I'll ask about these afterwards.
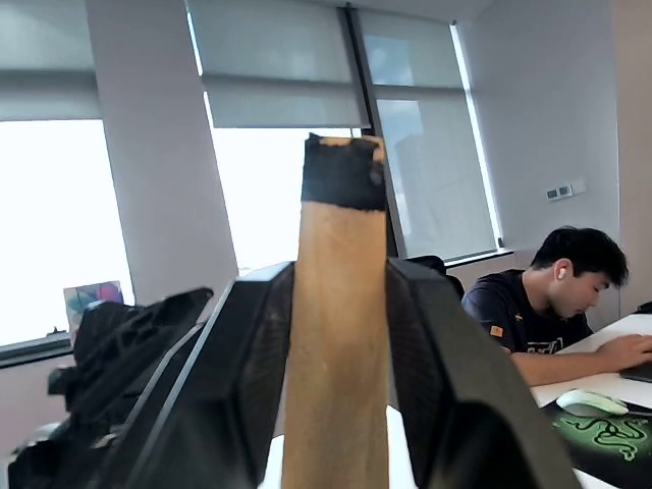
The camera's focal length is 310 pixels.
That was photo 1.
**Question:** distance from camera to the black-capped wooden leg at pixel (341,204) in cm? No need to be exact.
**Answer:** 9

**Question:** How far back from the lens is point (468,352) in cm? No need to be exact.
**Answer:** 6

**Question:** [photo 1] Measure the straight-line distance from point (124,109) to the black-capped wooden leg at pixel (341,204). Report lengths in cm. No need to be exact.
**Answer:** 176

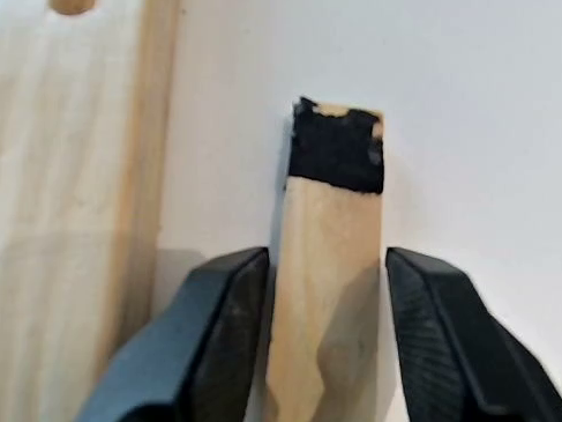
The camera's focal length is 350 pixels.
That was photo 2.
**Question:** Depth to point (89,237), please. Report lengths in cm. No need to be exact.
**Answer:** 8

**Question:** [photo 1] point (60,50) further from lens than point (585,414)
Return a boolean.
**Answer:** true

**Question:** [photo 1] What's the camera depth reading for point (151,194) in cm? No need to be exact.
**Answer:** 146

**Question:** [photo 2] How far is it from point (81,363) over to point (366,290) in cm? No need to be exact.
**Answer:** 7

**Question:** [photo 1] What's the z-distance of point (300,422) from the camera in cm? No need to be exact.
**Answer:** 9

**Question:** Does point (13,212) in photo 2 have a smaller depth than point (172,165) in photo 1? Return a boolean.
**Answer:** true

